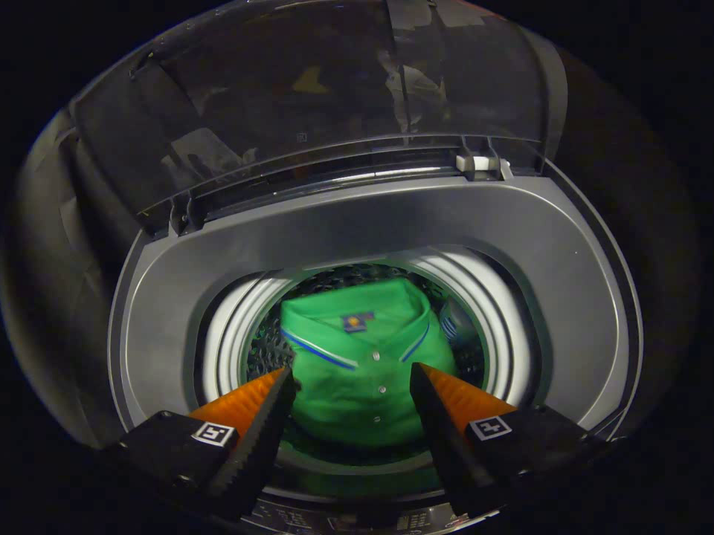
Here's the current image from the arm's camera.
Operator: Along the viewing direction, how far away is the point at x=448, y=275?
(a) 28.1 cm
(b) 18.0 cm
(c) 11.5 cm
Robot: (b) 18.0 cm
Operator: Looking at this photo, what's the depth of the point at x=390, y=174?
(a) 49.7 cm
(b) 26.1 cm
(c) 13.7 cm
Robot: (c) 13.7 cm
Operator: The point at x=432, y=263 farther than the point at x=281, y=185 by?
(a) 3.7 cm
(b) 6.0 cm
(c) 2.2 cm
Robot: (a) 3.7 cm
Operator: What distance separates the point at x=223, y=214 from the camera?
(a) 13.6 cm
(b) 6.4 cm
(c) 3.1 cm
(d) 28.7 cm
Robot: (a) 13.6 cm
